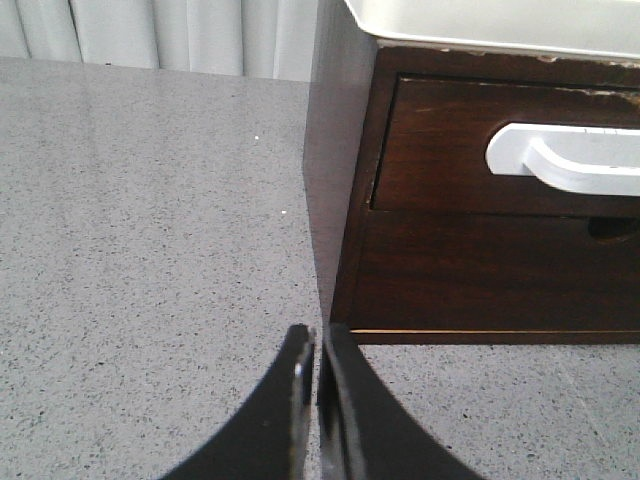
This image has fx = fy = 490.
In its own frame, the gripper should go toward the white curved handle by 0.15 metres right and 0.01 metres up.
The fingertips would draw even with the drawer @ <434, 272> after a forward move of 0.19 metres.
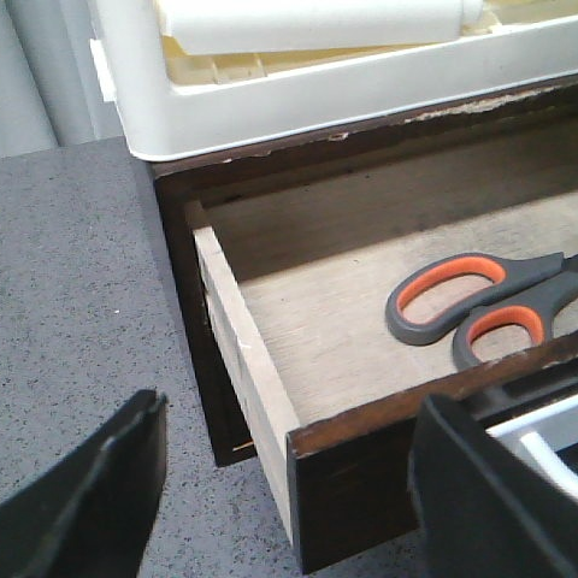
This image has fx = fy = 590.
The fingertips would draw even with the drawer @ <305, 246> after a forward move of 0.22 metres.
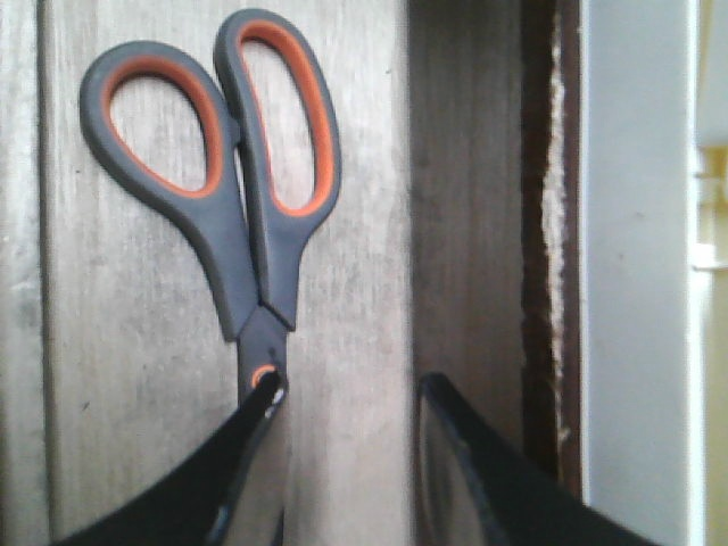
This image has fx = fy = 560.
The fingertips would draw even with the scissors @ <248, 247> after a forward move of 0.07 metres.
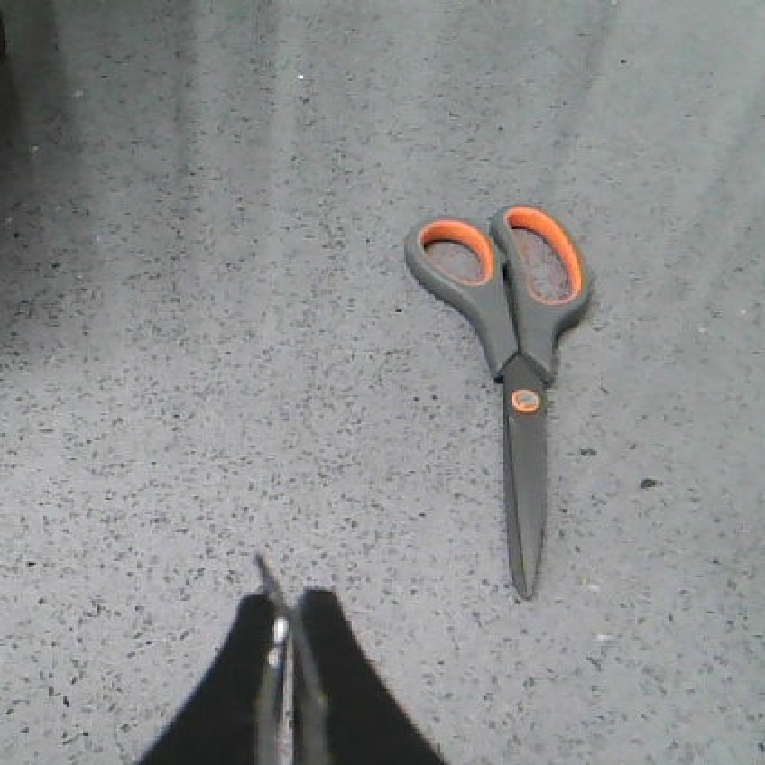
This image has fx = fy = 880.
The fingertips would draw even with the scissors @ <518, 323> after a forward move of 0.25 metres.
